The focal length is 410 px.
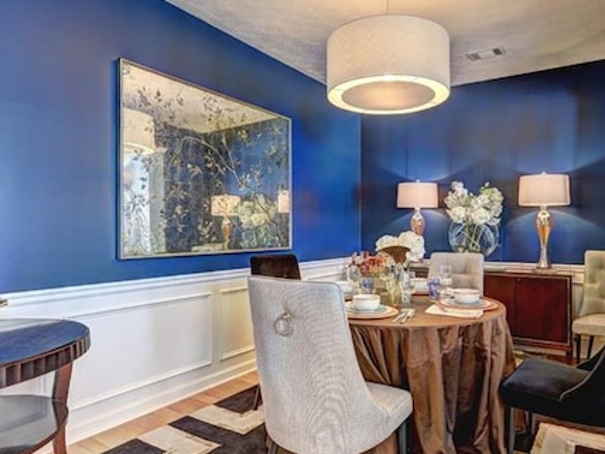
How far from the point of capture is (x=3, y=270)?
233 cm

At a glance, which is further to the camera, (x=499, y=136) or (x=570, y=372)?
(x=499, y=136)

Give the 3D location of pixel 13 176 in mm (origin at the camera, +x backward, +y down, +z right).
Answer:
(-2380, -266, -1493)

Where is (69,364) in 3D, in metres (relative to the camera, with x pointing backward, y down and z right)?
(-1.92, 0.59, -0.98)

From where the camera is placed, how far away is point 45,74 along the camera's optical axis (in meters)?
2.50

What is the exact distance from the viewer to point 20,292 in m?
2.38

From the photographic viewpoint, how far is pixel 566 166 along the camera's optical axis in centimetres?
377

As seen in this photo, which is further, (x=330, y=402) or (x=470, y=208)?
(x=470, y=208)

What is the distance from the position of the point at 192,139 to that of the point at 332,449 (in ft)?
7.82

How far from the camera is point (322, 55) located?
3727 mm

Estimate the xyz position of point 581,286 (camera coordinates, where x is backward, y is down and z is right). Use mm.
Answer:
(-3533, 555, 2606)

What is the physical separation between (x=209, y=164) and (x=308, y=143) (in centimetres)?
129

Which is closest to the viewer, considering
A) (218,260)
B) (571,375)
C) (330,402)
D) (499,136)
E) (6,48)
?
(330,402)

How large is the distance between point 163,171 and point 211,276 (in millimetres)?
858

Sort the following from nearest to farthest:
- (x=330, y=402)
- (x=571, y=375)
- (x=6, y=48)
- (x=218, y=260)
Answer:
(x=330, y=402) < (x=571, y=375) < (x=6, y=48) < (x=218, y=260)

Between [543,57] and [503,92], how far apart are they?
2.02 ft

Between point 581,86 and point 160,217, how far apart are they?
155 inches

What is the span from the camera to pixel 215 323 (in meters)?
3.32

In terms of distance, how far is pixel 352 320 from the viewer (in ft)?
6.33

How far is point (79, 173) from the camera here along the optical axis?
263 cm

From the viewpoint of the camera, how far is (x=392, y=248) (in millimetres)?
3176

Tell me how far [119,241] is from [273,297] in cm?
164

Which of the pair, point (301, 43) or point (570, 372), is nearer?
point (570, 372)
